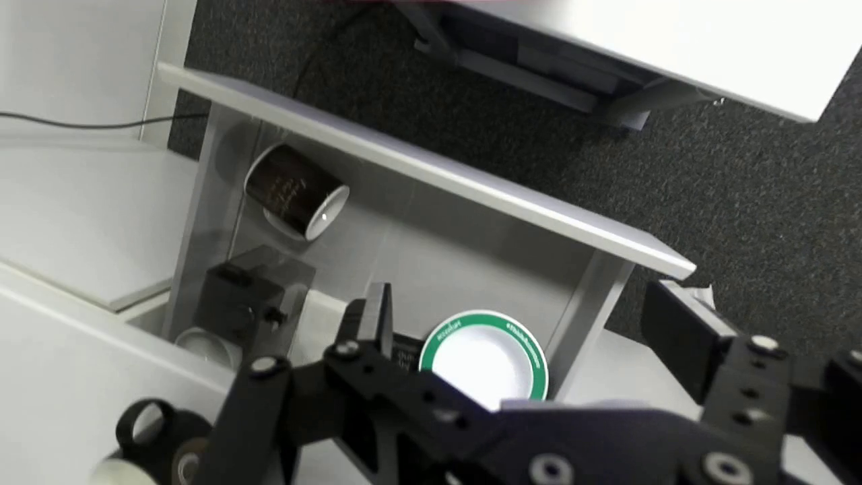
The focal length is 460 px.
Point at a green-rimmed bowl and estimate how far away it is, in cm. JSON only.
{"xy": [484, 358], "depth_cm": 63.8}
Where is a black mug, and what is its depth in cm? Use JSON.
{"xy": [174, 430], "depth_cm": 47.8}
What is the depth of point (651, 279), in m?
1.28
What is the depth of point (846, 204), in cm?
115.9
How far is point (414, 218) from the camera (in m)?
0.62
